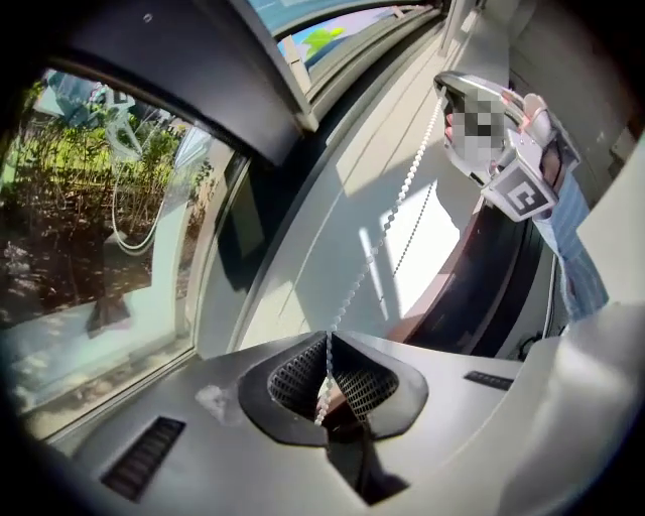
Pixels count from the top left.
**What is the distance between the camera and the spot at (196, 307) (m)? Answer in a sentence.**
Relative to the camera, the spot at (196, 307) sits at a depth of 0.320 m.

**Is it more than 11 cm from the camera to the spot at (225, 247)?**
yes

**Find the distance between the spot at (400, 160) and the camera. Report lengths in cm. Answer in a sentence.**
The camera is separated from the spot at (400, 160) by 20.3 cm.

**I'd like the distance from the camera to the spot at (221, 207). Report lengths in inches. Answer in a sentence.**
Looking through the camera, the spot at (221, 207) is about 10.0 in away.

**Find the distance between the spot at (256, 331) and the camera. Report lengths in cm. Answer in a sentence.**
The spot at (256, 331) has a depth from the camera of 31.1 cm.

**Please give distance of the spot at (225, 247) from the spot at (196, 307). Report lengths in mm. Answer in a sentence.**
The Euclidean distance from the spot at (225, 247) to the spot at (196, 307) measures 218 mm.

